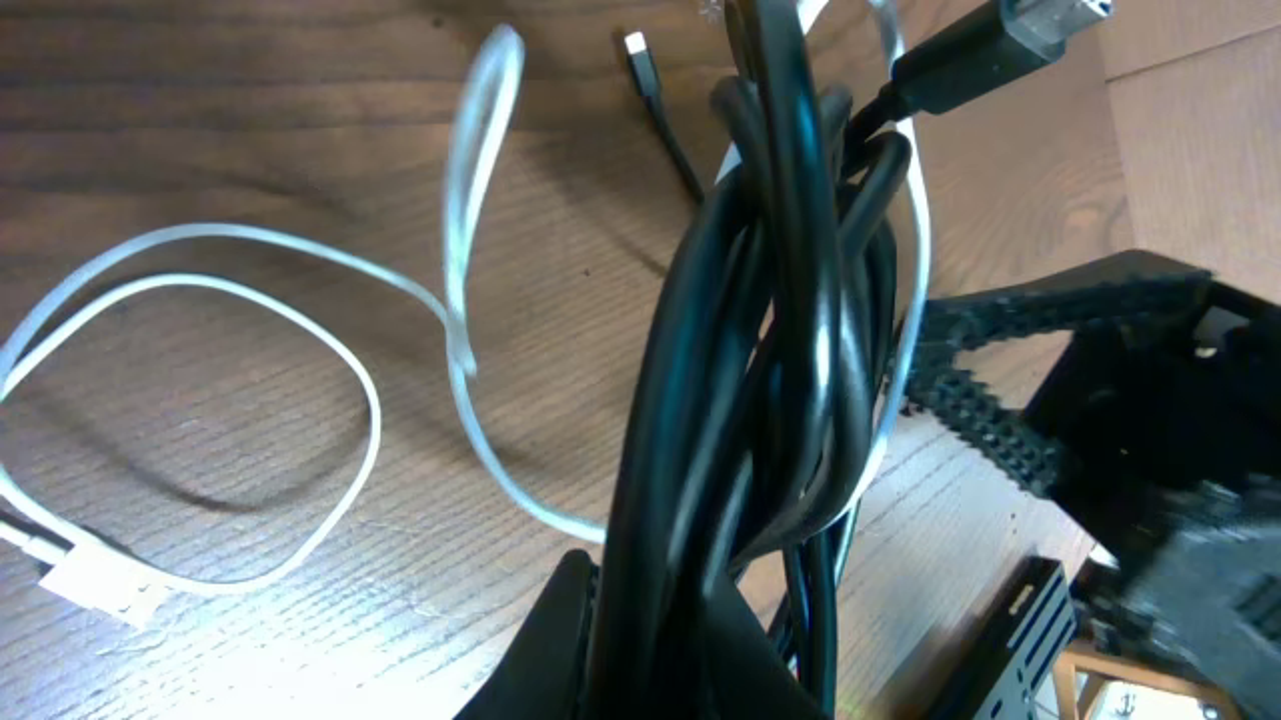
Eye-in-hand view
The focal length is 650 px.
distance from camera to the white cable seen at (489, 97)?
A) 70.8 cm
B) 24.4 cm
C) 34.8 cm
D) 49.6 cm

B

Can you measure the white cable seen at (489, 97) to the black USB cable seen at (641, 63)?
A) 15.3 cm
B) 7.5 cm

B

